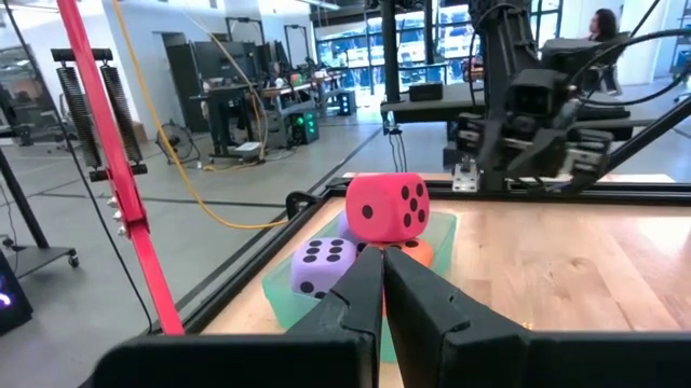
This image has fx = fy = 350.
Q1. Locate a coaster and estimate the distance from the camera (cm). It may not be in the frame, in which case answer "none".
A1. none

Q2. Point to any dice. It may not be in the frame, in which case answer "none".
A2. [385, 207]

